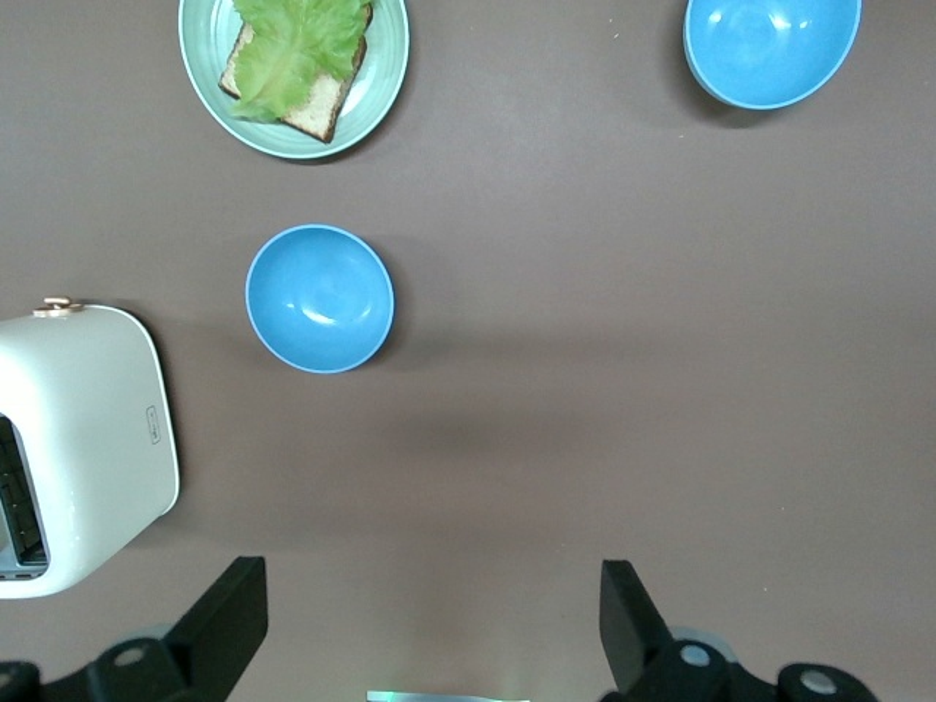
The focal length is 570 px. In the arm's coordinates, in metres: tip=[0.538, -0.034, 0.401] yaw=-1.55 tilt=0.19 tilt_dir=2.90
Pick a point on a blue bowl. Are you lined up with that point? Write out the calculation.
Blue bowl: at (319, 288)
Going straight down, the gripper lands at: (482, 309)
Offset right in the picture: about -0.160 m
Offset up in the picture: about 0.023 m
Picture right, in the arm's axes = (cos(yaw), sin(yaw)) = (cos(-1.55), sin(-1.55)) = (0.021, -1.000)
Picture up, in the arm's axes = (-sin(yaw), cos(yaw)) = (1.000, 0.021)
Move = offset right * picture right + offset up * picture up = -0.160 * (0.021, -1.000) + 0.023 * (1.000, 0.021) = (0.020, 0.160) m
Target = tip + move = (0.538, -0.034) + (0.020, 0.160) = (0.558, 0.126) m
Distance to move = sqrt(0.020^2 + 0.160^2) = 0.161 m
Lined up (within 0.02 m)? 0.161 >= 0.02, so no
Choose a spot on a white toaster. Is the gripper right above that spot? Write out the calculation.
White toaster: at (89, 464)
Going straight down, the gripper lands at: (482, 309)
Offset right in the picture: about -0.320 m
Offset up in the picture: about -0.100 m
Picture right, in the arm's axes = (cos(yaw), sin(yaw)) = (cos(-1.55), sin(-1.55)) = (0.021, -1.000)
Picture up, in the arm's axes = (-sin(yaw), cos(yaw)) = (1.000, 0.021)
Move = offset right * picture right + offset up * picture up = -0.320 * (0.021, -1.000) + (-0.100) * (1.000, 0.021) = (-0.107, 0.318) m
Target = tip + move = (0.538, -0.034) + (-0.107, 0.318) = (0.431, 0.284) m
Distance to move = sqrt((-0.107)^2 + 0.318^2) = 0.336 m
Lined up (within 0.02 m)? 0.336 >= 0.02, so no
